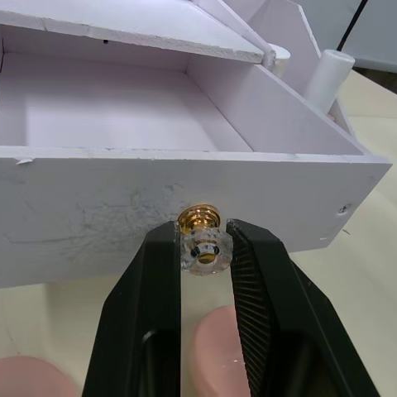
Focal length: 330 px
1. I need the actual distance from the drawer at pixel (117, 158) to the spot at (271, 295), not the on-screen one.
4.8 centimeters
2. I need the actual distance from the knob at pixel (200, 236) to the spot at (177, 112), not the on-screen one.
12.2 centimeters
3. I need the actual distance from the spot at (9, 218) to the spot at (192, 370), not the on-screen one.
11.8 centimeters
